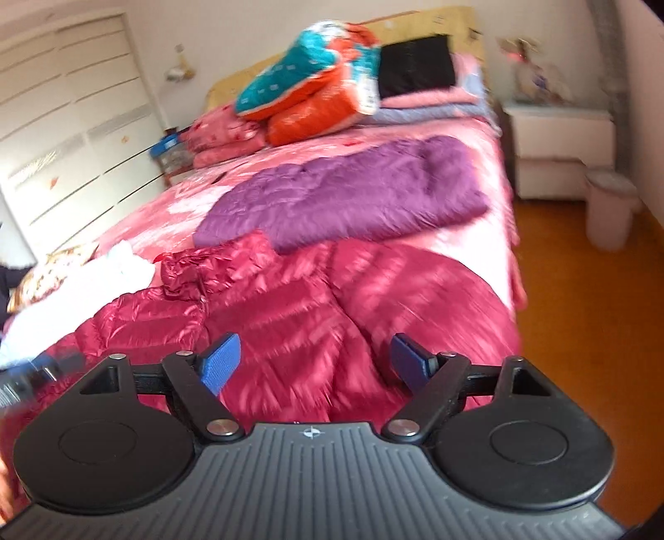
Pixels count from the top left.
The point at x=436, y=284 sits 0.283 m from the camera.
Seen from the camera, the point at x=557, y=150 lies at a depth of 0.872 m.
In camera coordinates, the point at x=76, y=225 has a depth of 1.806 m.
